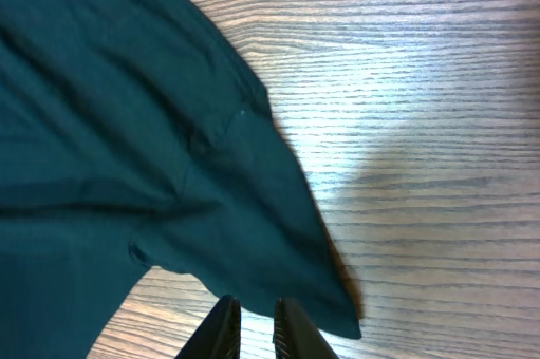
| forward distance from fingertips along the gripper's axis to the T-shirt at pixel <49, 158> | 204 mm |
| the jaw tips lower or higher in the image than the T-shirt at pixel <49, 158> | Lower |
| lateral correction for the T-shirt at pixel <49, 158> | Left |
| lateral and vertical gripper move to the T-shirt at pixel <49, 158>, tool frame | 179 mm to the left and 27 mm down |
